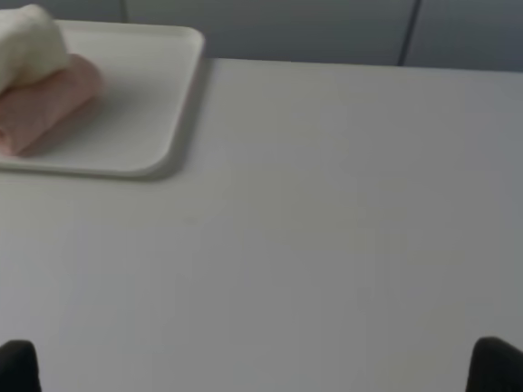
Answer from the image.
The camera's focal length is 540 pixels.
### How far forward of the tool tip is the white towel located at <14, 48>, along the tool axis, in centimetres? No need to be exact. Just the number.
40

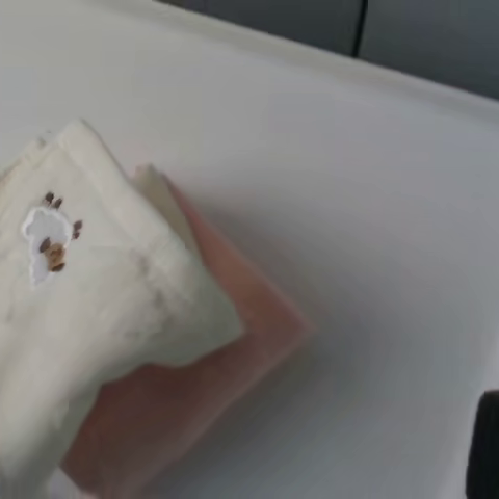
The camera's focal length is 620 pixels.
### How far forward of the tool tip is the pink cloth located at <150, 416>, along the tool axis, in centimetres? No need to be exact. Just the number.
13

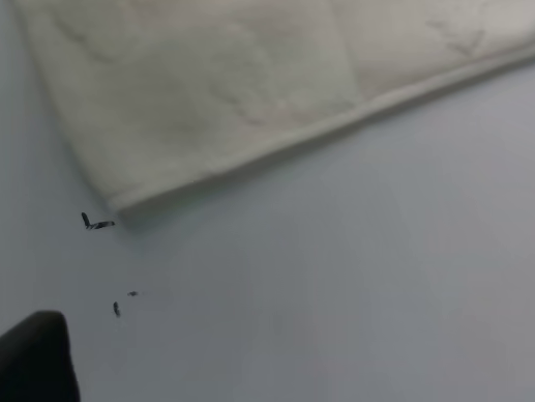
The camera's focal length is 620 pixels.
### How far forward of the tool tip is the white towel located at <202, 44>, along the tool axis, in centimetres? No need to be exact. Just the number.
14

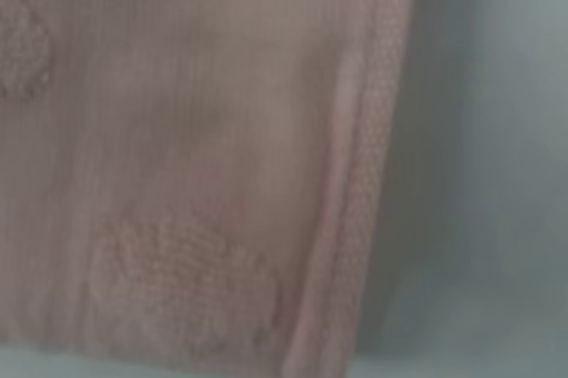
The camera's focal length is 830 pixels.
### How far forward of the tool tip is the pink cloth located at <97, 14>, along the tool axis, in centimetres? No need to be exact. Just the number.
6

